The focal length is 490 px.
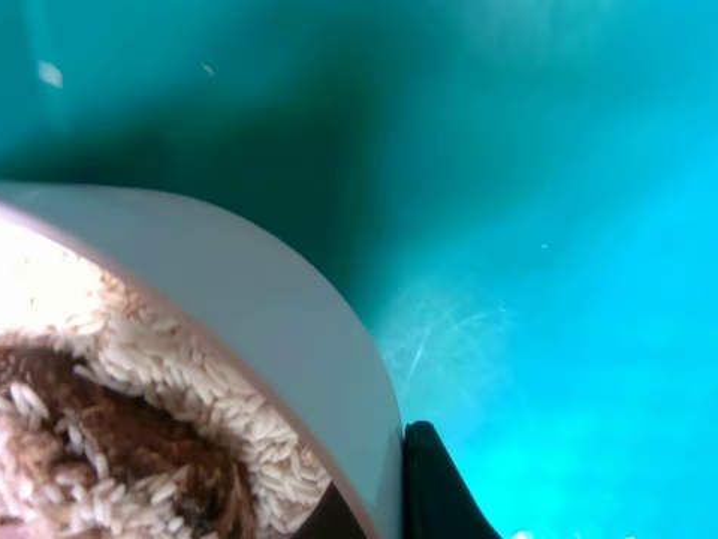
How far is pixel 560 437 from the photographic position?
0.151 m

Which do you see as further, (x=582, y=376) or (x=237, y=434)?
(x=582, y=376)

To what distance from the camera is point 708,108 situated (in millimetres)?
108

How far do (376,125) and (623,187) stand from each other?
6.4 cm

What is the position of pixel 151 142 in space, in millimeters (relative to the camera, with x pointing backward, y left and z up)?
(-123, 50, 31)

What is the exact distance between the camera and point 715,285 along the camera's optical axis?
0.412 feet

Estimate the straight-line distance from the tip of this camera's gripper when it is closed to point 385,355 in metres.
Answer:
0.049

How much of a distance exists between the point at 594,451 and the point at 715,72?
0.379ft

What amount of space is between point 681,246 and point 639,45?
53mm

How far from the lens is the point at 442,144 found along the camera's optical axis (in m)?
0.117

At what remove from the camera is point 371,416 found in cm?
8.1

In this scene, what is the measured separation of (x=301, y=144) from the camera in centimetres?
12.0

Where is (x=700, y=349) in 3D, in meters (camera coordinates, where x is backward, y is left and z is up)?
(-0.134, -0.100, -0.024)

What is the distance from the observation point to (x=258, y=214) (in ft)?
0.421

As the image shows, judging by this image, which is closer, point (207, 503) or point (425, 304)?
point (207, 503)

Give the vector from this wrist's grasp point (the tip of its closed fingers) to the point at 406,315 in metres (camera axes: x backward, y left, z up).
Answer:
(-0.042, -0.006, 0.021)

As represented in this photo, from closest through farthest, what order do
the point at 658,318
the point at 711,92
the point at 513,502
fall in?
1. the point at 711,92
2. the point at 658,318
3. the point at 513,502

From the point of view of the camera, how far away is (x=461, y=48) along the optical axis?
108 millimetres

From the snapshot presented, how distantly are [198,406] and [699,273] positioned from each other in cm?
13.2

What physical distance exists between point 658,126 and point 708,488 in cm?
12.8

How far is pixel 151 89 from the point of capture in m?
0.118

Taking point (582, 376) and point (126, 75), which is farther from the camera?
point (582, 376)

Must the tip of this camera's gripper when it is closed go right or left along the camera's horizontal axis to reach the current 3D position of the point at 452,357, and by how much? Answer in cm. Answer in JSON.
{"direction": "right", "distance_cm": 2.1}

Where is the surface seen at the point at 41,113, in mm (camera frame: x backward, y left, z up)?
(-121, 75, 37)

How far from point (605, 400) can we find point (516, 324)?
0.041 m

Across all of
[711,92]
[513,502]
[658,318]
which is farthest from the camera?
[513,502]

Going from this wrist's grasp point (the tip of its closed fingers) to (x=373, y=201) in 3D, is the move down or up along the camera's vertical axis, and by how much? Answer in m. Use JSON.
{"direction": "up", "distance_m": 0.051}
